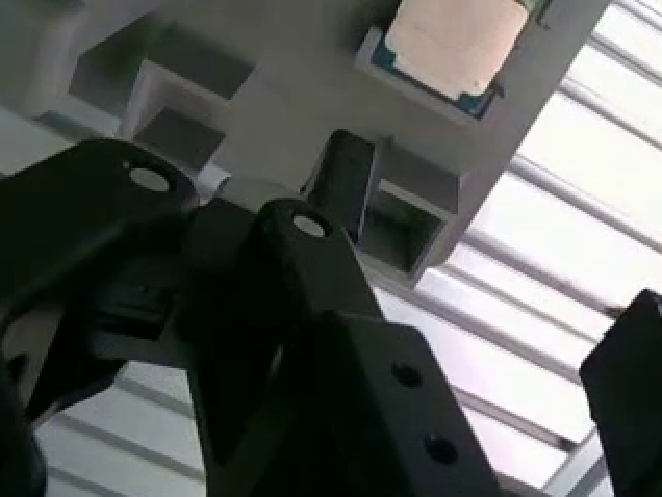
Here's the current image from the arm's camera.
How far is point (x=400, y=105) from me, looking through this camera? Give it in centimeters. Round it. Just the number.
33
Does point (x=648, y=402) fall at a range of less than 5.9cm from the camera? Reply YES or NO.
NO.
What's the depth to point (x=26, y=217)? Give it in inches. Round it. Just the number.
4
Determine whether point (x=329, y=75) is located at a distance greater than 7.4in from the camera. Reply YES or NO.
YES.
